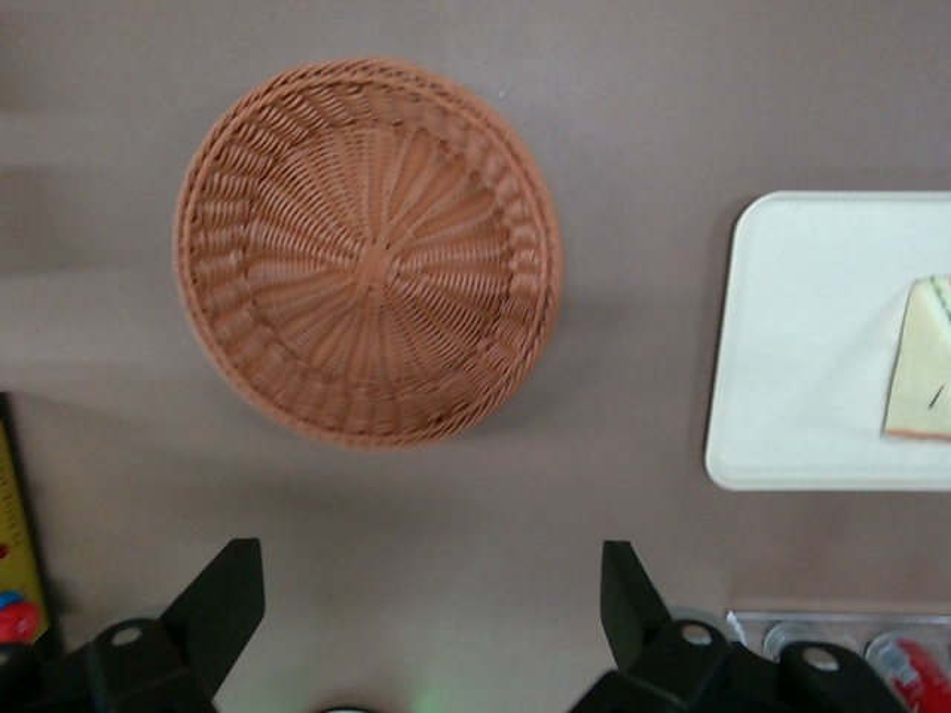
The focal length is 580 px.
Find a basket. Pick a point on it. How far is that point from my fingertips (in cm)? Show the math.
Where the fingertips would meet: pixel (436, 548), depth ≈ 16.3 cm
Basket: pixel (367, 244), depth ≈ 46.8 cm
Forward = object depth − fingertip depth = 46.8 − 16.3 = 30.5 cm
Right of the fingertips ≈ -7.9 cm
Down from the fingertips ≈ -15.0 cm
Distance = √(forward² + right² + down²) = √(30.5² + (-7.9)² + (-15.0)²) = 34.9 cm
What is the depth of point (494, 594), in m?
0.59
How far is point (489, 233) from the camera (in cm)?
46.3
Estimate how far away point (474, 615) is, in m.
0.59
